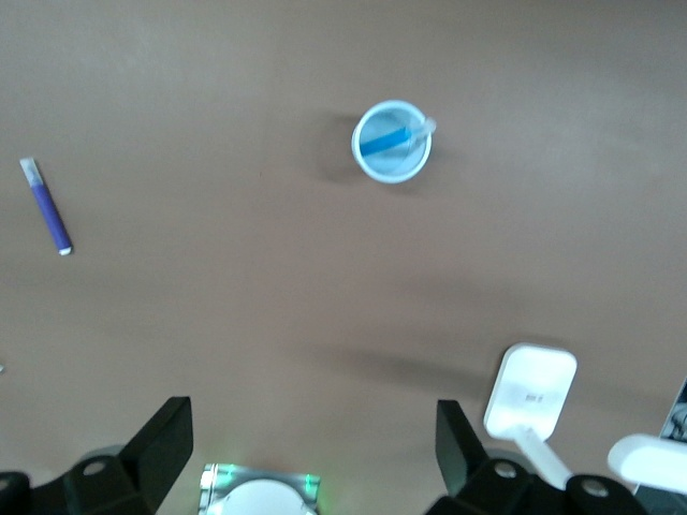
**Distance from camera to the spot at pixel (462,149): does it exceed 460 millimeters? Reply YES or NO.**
YES

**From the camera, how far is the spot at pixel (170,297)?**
Somewhere near 61 centimeters.

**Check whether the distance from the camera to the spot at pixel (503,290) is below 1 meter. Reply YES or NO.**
YES

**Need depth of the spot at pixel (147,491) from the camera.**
Maybe 12 centimeters.

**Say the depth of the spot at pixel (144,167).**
I'd estimate 56 centimeters.

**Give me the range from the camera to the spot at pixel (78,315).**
61 centimeters.

